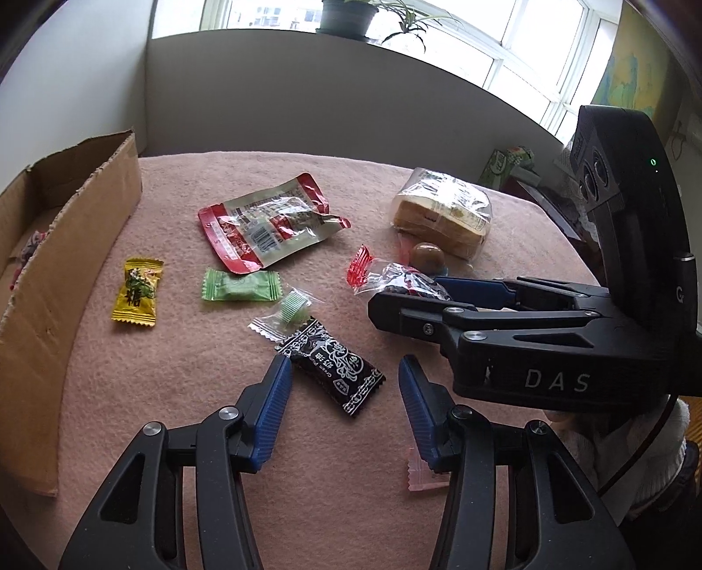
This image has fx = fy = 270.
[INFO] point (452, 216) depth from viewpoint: 203mm.
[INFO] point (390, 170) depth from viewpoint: 313mm.
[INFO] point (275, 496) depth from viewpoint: 85mm.
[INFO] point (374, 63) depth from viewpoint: 506mm.
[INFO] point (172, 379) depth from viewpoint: 105mm.
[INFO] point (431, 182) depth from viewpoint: 234mm.
